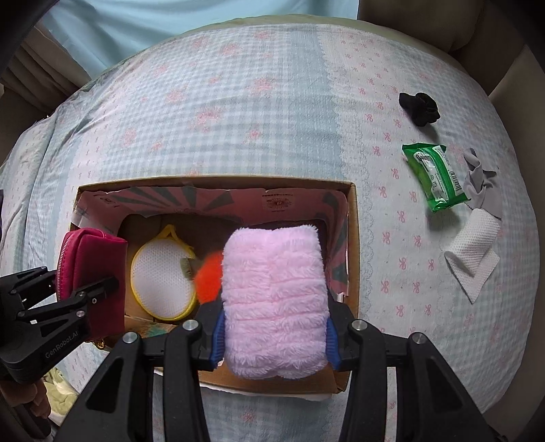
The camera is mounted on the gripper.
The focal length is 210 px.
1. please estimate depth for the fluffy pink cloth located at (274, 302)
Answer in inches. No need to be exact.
In this image, the depth of the fluffy pink cloth located at (274, 302) is roughly 3 inches.
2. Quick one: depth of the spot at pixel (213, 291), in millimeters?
The spot at pixel (213, 291) lies at roughly 186 millimeters from the camera.
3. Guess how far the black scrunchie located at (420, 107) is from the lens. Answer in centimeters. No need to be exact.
The distance between the lens and the black scrunchie located at (420, 107) is 22 centimeters.
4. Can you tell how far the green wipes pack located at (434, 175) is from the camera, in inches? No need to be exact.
The green wipes pack located at (434, 175) appears at a camera distance of 8 inches.
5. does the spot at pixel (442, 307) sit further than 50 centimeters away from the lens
No.
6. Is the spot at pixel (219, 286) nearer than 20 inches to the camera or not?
Yes.
